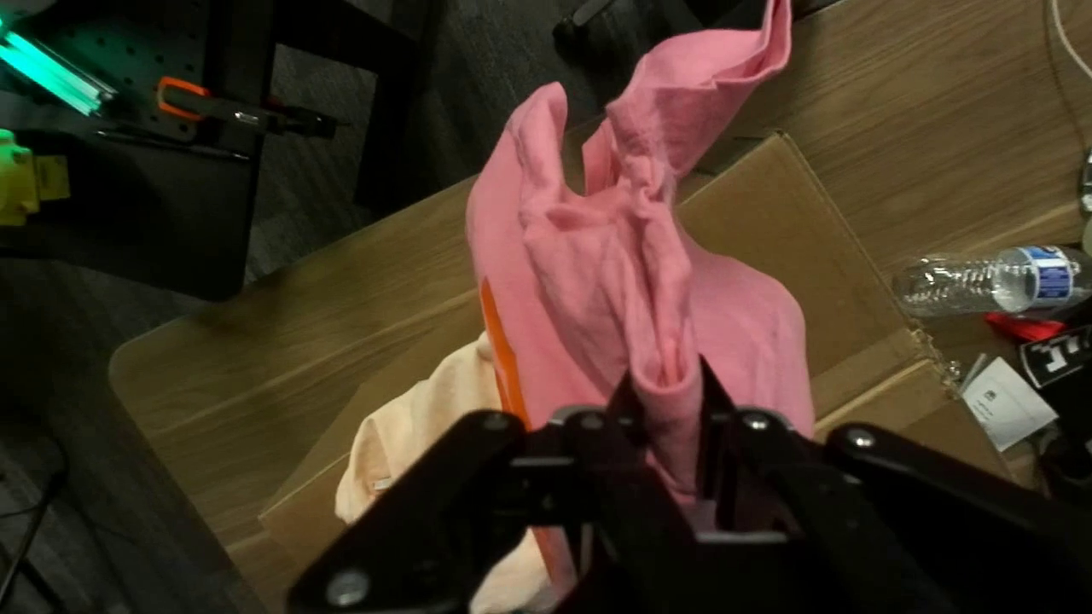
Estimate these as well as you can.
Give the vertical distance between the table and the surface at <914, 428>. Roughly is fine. 27cm
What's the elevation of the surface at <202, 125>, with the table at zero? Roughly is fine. 9cm
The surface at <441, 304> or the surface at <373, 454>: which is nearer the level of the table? the surface at <441, 304>
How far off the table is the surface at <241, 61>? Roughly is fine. 9cm
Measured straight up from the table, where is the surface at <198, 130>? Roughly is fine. 9cm
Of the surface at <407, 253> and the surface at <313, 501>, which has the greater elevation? the surface at <313, 501>
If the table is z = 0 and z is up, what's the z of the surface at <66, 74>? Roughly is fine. 11cm
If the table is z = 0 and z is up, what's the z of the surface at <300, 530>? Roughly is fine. 27cm
